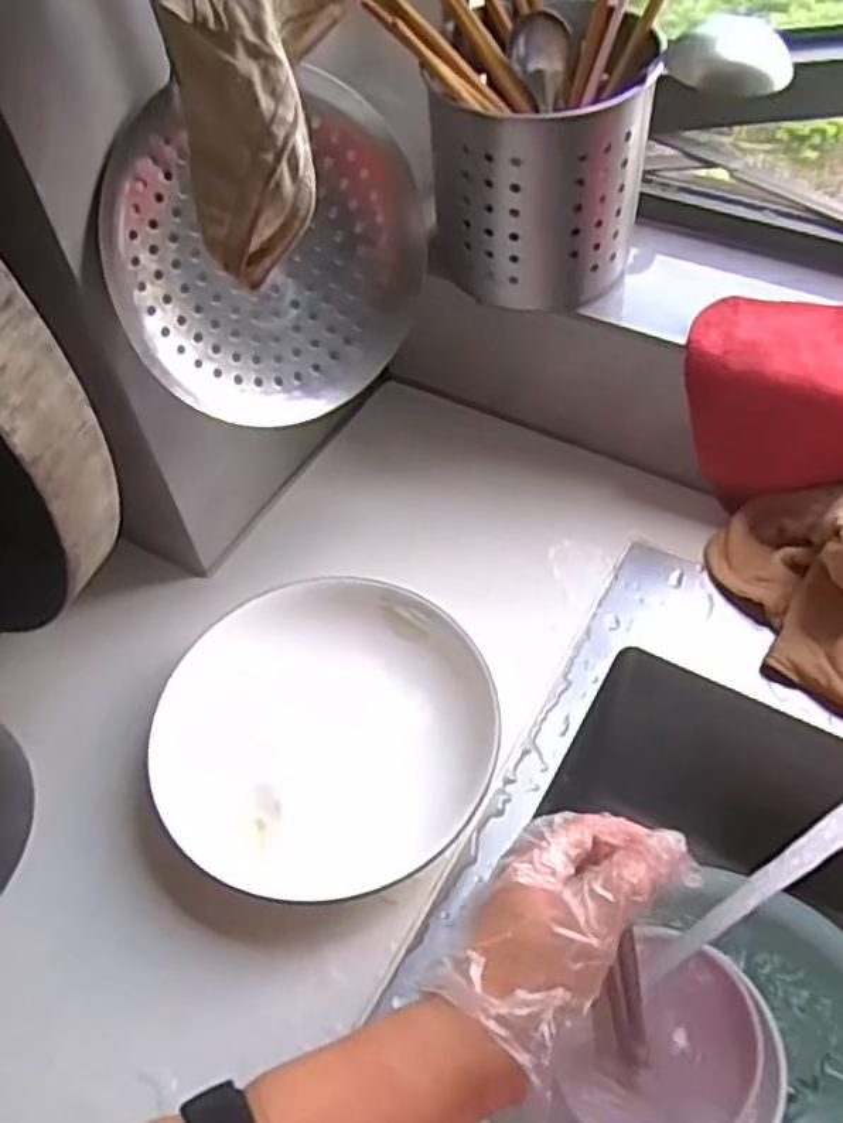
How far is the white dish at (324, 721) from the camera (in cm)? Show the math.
Opposite edges: (147, 741), (501, 741)
Actual span ≈ 19.2 cm
Span in the image = 501 − 147 = 354 px
Focal length ≈ 850 px
Depth = focal length × actual span / span in the image = 850 × 19.2 / 354 = 46.1 cm
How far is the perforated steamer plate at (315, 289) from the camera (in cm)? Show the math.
Opposite edges: (303, 65), (301, 423)
Actual span ≈ 17.7 cm
Span in the image = √((303 − 301)² + (423 − 65)²) = 358 px
Depth = focal length × actual span / span in the image = 850 × 17.7 / 358 = 42.0 cm
